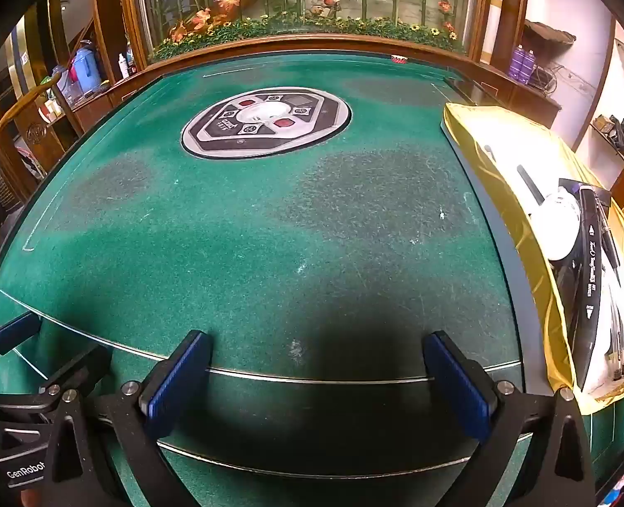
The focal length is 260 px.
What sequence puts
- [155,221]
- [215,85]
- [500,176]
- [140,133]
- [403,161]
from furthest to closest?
[215,85]
[140,133]
[403,161]
[155,221]
[500,176]

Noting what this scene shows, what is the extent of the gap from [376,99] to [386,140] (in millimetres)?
116

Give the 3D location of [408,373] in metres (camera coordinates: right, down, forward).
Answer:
(0.045, 0.055, 0.102)

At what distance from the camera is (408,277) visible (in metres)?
0.132

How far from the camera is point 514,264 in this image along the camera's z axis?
4.46 inches

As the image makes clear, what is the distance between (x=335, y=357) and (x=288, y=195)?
0.110 metres

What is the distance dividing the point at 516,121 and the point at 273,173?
0.948 ft

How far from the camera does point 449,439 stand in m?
0.081

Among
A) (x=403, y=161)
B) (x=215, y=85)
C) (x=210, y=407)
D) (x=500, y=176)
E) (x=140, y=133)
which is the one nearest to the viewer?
(x=210, y=407)

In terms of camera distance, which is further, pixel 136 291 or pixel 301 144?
pixel 301 144

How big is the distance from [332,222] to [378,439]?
0.122m

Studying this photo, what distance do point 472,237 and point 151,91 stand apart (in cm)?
67.4

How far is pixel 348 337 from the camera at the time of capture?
0.375 ft

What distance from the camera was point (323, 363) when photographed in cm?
10.7

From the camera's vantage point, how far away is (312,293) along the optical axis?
0.128 m

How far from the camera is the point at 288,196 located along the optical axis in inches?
6.69

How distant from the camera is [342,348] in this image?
0.365 ft

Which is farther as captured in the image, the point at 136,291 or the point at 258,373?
the point at 136,291

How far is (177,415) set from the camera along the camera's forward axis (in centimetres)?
6.7

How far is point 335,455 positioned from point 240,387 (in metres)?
0.052

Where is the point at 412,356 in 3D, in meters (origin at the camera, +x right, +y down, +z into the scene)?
(0.047, 0.049, 0.107)

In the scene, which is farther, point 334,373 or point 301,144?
point 301,144

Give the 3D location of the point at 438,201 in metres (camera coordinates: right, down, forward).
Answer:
(0.092, -0.039, 0.167)
